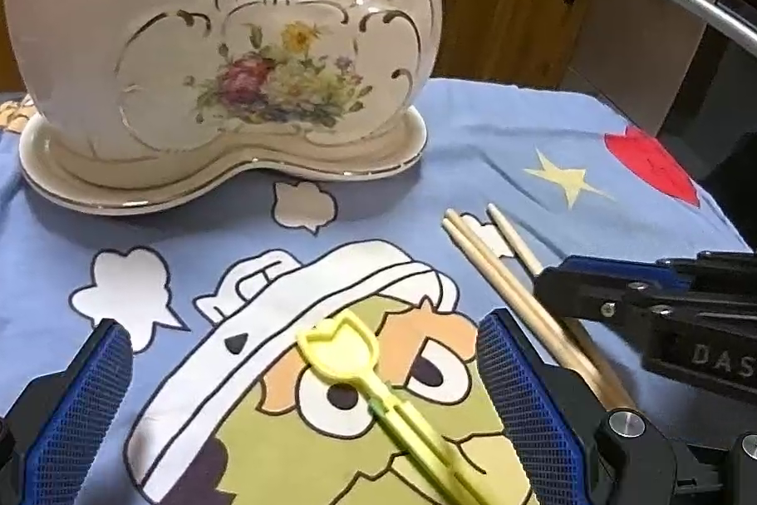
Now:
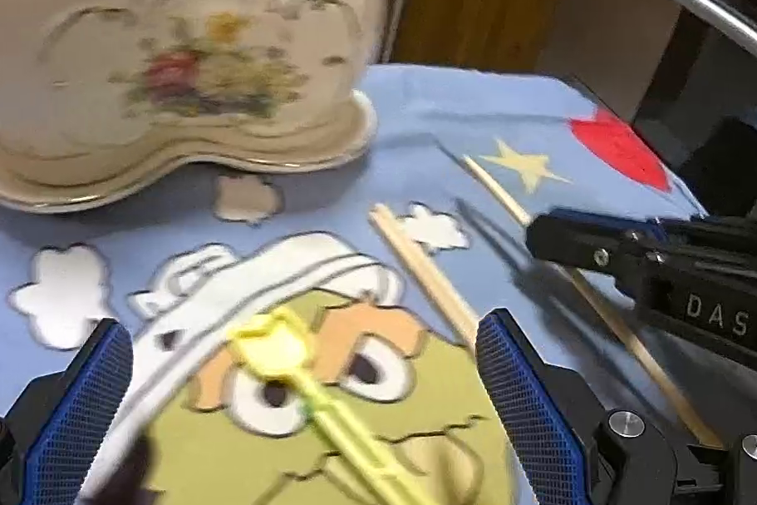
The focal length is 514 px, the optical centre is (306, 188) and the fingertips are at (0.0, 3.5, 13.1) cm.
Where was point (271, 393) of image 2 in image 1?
[336, 395]
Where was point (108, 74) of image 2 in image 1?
[182, 79]
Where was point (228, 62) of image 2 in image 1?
[298, 71]
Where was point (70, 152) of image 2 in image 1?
[136, 155]
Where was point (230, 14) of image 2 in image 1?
[304, 24]
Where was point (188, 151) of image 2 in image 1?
[249, 158]
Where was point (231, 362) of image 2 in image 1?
[301, 365]
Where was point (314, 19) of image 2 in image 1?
[383, 32]
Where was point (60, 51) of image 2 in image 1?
[132, 55]
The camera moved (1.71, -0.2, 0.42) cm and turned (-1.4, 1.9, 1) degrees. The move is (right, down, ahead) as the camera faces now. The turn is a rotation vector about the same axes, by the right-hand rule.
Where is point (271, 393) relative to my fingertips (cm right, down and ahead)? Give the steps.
Match in image 1: (336, 395)
Lens distortion: too large to triangulate
Estimated depth ≈ 15.0 cm
Right of the camera ≈ -1.1 cm
Down from the camera ≈ 6.3 cm
From the fingertips = (right, down, depth) − fingertips = (-1.1, 6.3, 15.0) − (0.0, 3.5, 13.1) = (-1.1, 2.8, 1.9) cm
If I closed now, would that point be between the fingertips? no
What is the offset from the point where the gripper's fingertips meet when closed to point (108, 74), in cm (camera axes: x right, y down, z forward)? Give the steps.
Match in image 1: (182, 79)
Lens distortion: too large to triangulate
Estimated depth ≈ 15.0 cm
Right of the camera ≈ -6.2 cm
Down from the camera ≈ -3.6 cm
From the fingertips = (right, down, depth) − fingertips = (-6.2, -3.6, 15.0) − (0.0, 3.5, 13.1) = (-6.2, -7.1, 1.9) cm
If I closed now, would that point be between the fingertips? no
